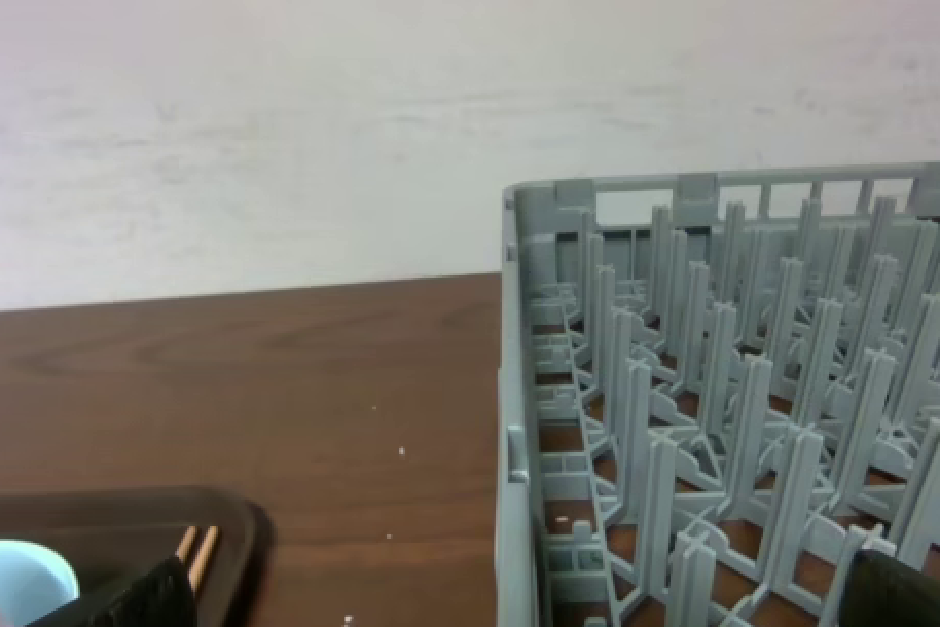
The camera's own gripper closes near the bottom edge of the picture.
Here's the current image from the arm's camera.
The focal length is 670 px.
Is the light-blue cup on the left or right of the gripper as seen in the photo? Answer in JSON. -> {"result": "left"}
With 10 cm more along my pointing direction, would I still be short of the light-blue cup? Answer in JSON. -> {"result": true}
